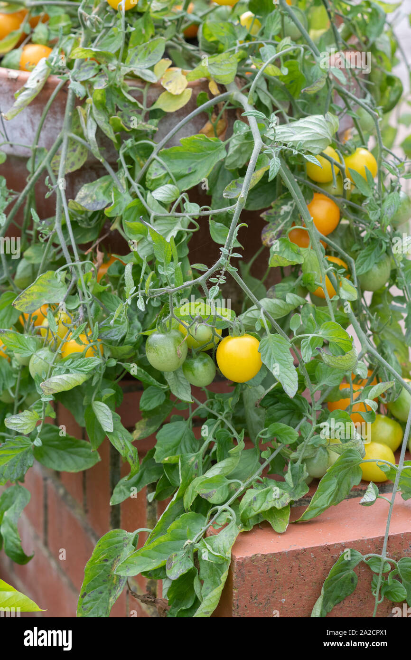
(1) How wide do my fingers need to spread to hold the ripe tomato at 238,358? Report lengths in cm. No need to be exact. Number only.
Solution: 3
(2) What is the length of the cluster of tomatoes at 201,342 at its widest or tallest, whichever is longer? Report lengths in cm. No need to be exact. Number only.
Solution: 7
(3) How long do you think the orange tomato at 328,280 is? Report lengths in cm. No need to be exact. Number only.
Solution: 3
